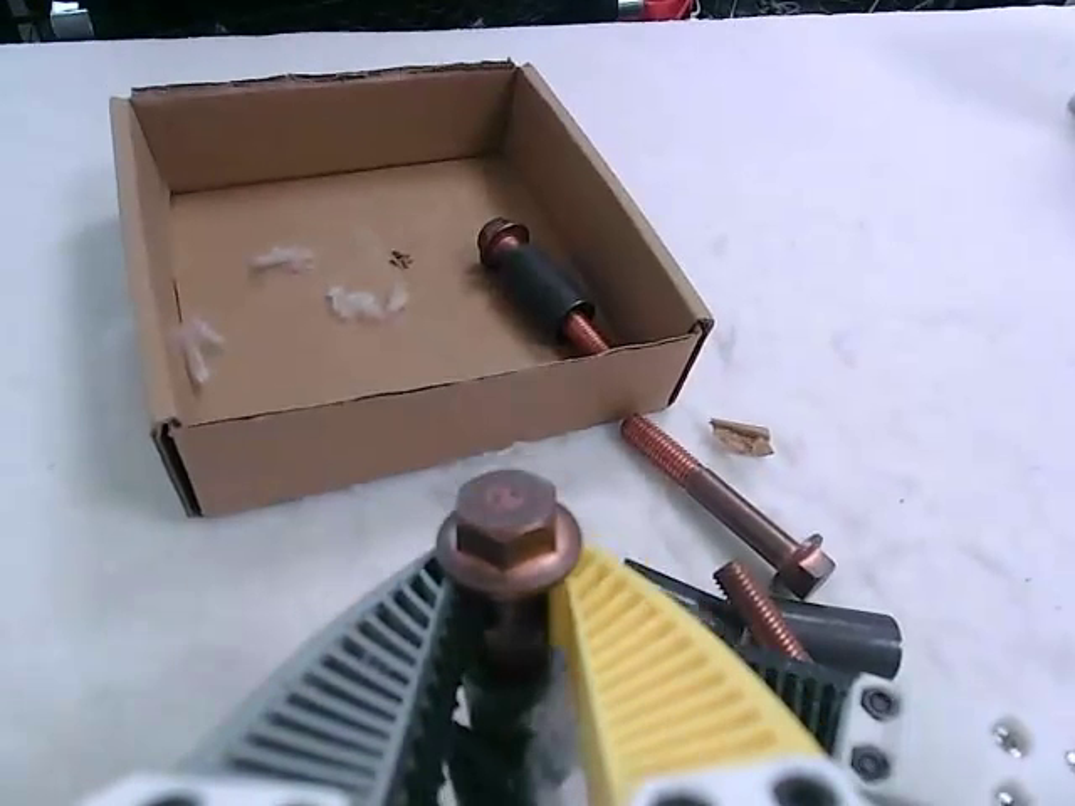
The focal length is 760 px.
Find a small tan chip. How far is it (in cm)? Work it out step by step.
Position in the image: (739, 439)
Opposite edges: (712, 432), (771, 444)
Size in the image = sqrt((771 - 712)^2 + (444 - 432)^2) = 60 px
Physical size: about 1.9 cm
Depth = focal length * physical size / size in the image = 760 * 1.9 / 60 = 24.1 cm
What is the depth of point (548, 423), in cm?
24.6
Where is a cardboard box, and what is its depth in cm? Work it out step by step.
Position in the image: (420, 413)
Opposite edges: (135, 308), (650, 230)
Size in the image = sqrt((650 - 135)^2 + (308 - 230)^2) = 521 px
Physical size: about 15.9 cm
Depth = focal length * physical size / size in the image = 760 * 15.9 / 521 = 23.2 cm
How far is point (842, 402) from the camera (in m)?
0.26
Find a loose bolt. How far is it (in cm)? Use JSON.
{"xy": [714, 499], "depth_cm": 23.0}
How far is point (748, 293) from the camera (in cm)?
29.4
